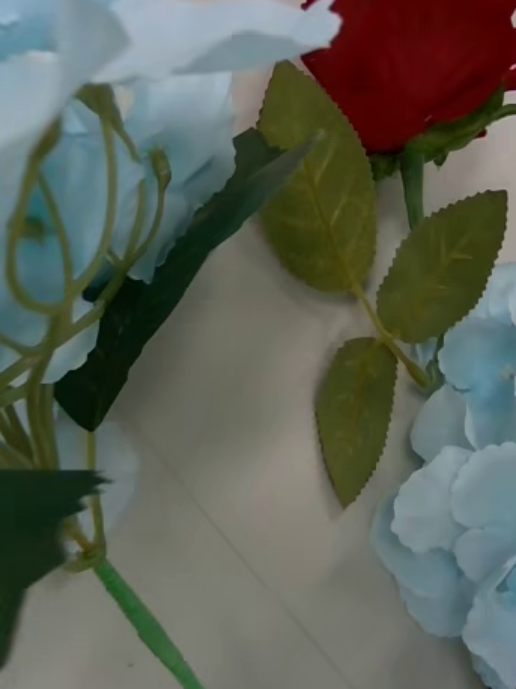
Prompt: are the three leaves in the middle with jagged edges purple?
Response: no, those three leaves are olive green.

Prompt: Order the spot at pixel (x=128, y=671) and the spot at pixel (x=254, y=427) by distance to the camera: which is closest?
Response: the spot at pixel (x=128, y=671)

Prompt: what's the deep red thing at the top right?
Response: it's a red rose that looks artificial.

Prompt: Looking at this photo, what's the depth of the spot at pixel (x=412, y=563)?
Response: 200 millimetres

Prompt: how far is it the spot at pixel (x=431, y=29) to the spot at pixel (x=412, y=563)
Response: 170 millimetres

Prompt: Roughly how far is the spot at pixel (x=254, y=427) from the red flower seen at (x=421, y=27) in the actual scene?
Response: 131 millimetres

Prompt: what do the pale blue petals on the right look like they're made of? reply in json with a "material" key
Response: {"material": "fabric"}

